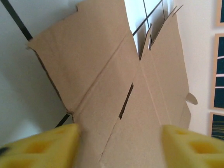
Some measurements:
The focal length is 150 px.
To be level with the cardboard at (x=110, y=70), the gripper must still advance 9 centimeters.
